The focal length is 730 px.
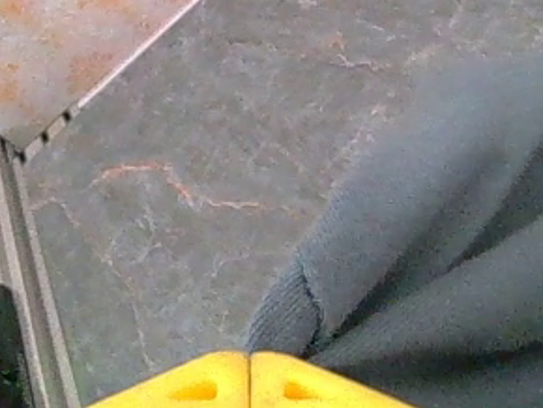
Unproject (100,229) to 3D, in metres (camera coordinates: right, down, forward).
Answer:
(-0.127, 0.018, 0.545)

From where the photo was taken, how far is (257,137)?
0.499 meters

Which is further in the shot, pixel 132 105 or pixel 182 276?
pixel 132 105

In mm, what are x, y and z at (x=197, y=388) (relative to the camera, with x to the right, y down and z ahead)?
(-8, 20, 84)

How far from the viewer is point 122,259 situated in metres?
0.514

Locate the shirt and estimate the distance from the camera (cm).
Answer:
(294, 317), 13.2 cm

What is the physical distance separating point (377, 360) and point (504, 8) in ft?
1.121

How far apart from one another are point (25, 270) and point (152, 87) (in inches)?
6.96

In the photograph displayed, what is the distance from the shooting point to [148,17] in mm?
715

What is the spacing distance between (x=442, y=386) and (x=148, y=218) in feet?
1.229

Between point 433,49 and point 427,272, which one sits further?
point 433,49

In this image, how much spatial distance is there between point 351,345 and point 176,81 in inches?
18.41

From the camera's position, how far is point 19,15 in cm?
66.2

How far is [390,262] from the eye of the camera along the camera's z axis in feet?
0.490

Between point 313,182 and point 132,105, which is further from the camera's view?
point 132,105

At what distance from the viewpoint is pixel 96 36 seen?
2.311ft

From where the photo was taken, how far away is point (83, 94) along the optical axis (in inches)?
29.04

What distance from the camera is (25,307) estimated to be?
542 millimetres
